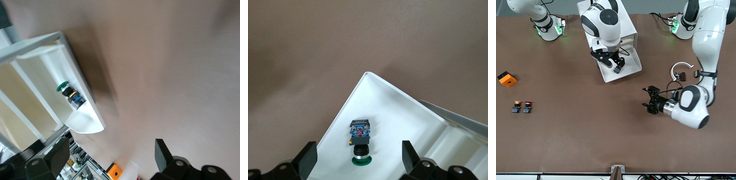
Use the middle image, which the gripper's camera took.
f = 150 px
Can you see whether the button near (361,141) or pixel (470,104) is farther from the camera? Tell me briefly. Pixel (470,104).
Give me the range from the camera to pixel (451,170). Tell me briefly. I'd estimate 9.6 centimetres.
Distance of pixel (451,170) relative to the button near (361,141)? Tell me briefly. Around 18.5 centimetres.
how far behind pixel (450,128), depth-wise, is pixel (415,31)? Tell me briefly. Approximately 9.0 centimetres.
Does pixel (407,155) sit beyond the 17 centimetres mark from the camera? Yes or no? No.
